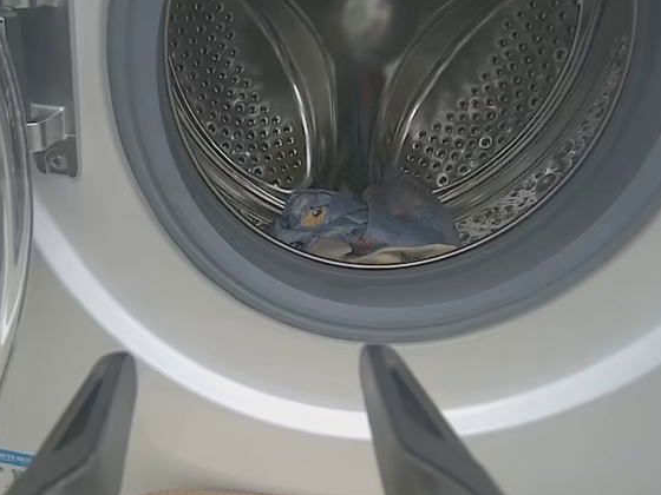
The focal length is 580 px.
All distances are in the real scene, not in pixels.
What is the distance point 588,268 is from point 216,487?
31.9 cm

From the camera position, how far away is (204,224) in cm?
37.3

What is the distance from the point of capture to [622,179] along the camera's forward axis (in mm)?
376

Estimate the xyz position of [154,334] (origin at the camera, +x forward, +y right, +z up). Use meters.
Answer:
(0.406, -0.128, -0.063)

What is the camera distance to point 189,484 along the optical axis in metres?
0.449

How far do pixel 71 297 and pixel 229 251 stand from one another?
0.114 metres

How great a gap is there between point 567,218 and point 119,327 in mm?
305

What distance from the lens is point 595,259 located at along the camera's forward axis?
394 mm

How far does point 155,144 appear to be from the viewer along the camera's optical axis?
1.128 ft

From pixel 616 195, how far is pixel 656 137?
0.037 meters

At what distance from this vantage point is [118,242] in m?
0.378

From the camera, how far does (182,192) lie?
0.360m

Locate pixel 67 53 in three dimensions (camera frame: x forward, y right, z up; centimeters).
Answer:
(31.3, -14.6, 10.9)

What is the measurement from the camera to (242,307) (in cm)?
41.0

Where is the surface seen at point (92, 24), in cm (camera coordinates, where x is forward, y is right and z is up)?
(31.2, -13.1, 12.4)

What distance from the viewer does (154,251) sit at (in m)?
0.384

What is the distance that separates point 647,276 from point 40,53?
1.282 ft

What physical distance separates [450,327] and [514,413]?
83mm

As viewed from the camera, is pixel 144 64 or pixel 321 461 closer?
pixel 144 64
